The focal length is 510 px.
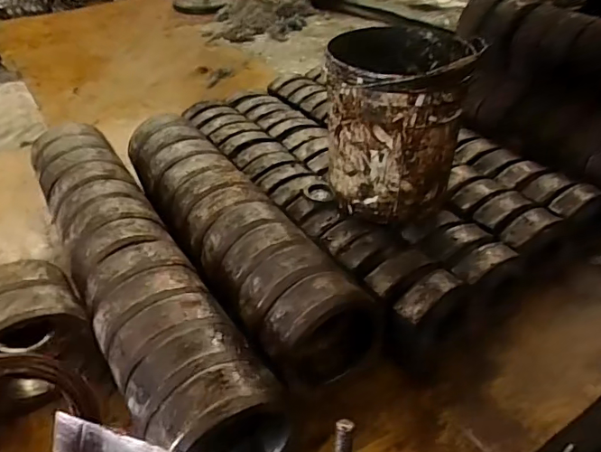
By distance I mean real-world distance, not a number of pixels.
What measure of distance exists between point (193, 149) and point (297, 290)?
0.590m

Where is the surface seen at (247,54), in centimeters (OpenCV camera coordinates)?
(-24.8, -80.5, 240.6)

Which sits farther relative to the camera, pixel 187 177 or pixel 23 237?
pixel 23 237

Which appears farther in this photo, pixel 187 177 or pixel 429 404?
pixel 187 177

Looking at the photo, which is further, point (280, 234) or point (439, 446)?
point (280, 234)

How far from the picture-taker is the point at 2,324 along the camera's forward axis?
2.983ft

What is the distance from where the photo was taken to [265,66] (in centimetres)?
226.9

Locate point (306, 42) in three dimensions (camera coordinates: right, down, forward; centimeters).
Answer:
(2.8, -89.0, 247.9)

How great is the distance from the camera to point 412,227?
1.129 meters

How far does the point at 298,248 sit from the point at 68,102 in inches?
62.46

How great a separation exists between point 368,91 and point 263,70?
4.606 ft

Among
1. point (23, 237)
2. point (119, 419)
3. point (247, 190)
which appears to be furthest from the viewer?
point (23, 237)

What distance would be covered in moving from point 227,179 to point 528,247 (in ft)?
2.353

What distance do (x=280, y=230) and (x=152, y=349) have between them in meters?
0.345

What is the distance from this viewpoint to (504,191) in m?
1.211

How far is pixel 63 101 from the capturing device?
215.5 cm

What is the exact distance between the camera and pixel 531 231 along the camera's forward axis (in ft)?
3.692

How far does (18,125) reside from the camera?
6.494 feet

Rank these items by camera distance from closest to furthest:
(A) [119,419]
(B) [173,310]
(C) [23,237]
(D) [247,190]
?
(B) [173,310] < (A) [119,419] < (D) [247,190] < (C) [23,237]

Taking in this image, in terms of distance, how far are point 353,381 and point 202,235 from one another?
45.3 centimetres

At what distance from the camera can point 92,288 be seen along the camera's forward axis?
3.286 ft

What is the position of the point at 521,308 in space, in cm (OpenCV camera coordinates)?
(52.0, 19.5, 120.6)

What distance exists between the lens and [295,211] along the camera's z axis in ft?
3.988
